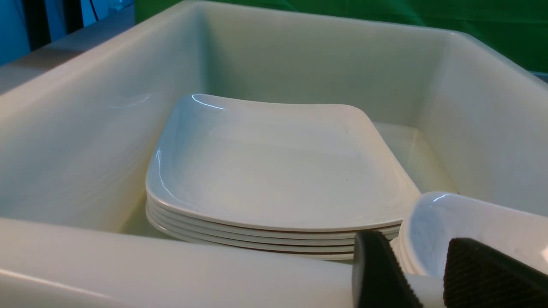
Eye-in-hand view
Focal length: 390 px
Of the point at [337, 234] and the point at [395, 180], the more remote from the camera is the point at [395, 180].
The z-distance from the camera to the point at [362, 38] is 50 cm.
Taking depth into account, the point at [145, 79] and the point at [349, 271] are 31 cm apart.
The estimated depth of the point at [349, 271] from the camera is 12 cm.
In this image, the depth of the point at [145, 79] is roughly 37 cm.
